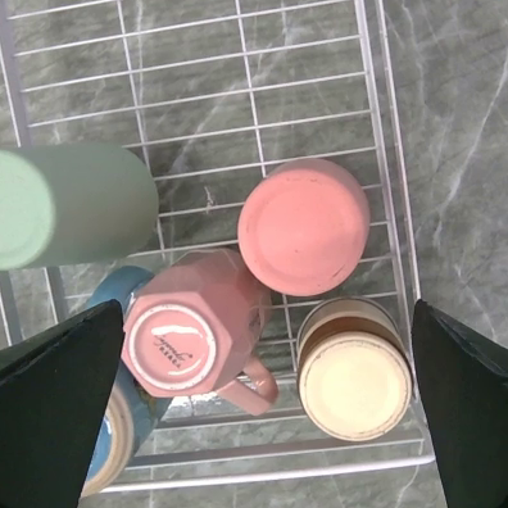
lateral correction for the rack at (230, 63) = left
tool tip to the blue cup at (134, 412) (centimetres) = 17
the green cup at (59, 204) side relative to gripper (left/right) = left
